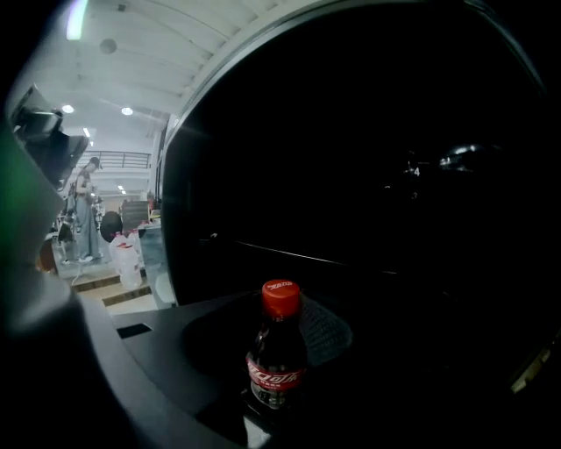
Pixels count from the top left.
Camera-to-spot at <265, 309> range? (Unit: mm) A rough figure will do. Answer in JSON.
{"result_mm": 92}
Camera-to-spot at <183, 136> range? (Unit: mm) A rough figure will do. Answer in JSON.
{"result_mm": 126}
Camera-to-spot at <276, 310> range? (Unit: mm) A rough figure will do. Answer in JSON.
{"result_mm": 88}
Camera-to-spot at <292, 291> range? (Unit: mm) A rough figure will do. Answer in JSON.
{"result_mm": 96}
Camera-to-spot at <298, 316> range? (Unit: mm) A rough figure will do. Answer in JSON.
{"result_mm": 89}
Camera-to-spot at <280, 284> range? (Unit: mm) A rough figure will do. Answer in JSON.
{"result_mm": 102}
